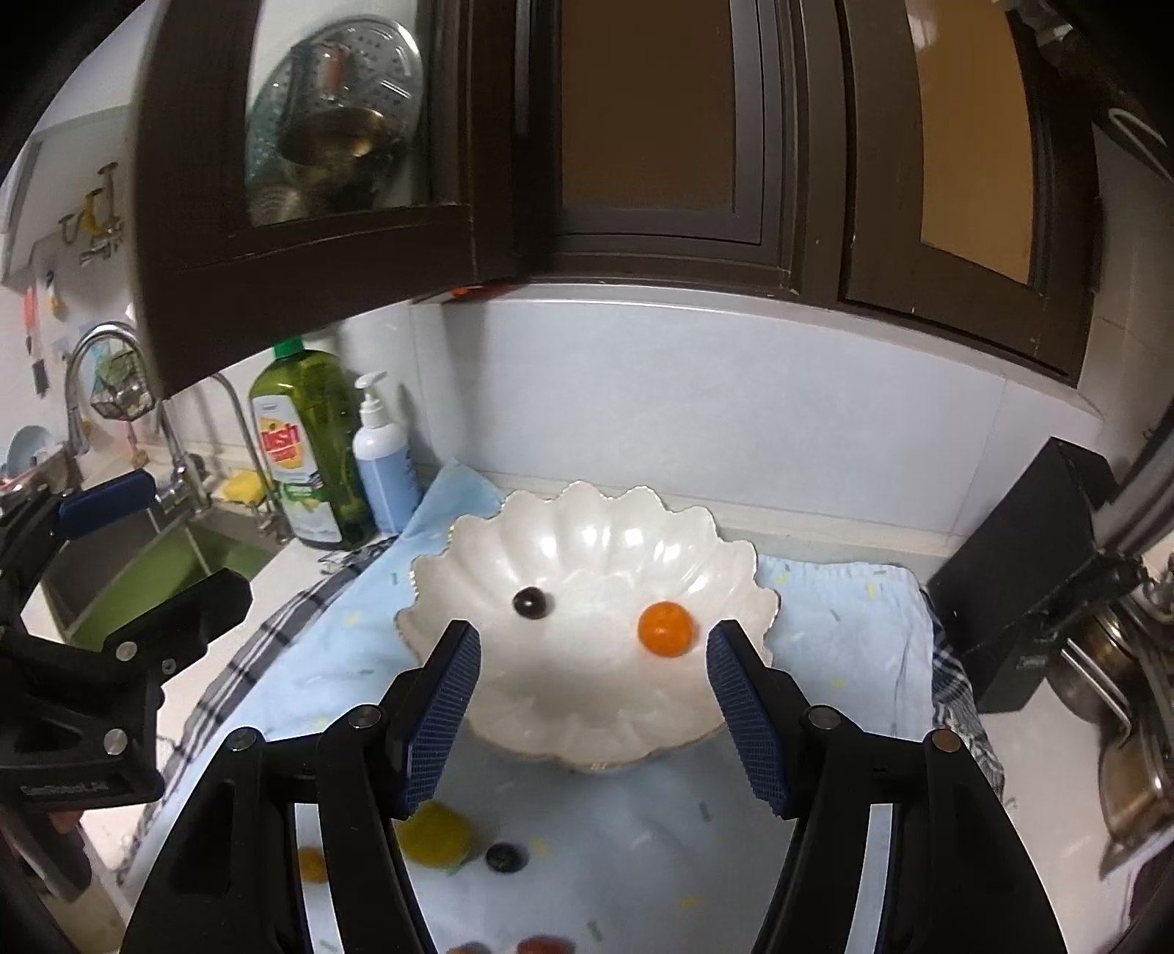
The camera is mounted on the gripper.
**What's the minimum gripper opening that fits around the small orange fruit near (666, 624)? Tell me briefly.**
To fit around the small orange fruit near (666, 624), the fingers should spread 4.3 centimeters.

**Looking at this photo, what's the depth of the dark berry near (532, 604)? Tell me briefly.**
The dark berry near (532, 604) sits 36.8 centimeters from the camera.

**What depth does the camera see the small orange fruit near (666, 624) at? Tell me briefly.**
The small orange fruit near (666, 624) sits 33.2 centimeters from the camera.

